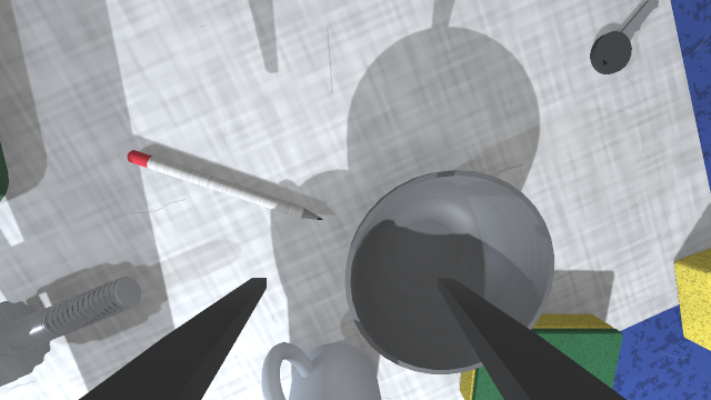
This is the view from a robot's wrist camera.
Pick whichever of the pen and the key is closer to the fingertips.
The pen.
How far past the fingertips, in the pointing direction, is the bolt? In inches, please.
1.0 inches.
I want to touch pixel 446,232. How should I move, in my own frame? In inches, please.
Right: 2.7 inches, then up: 0.2 inches, then forward: 2.8 inches.
The bolt sideways from the fingers: how far? In inches, please.
Left: 6.8 inches.
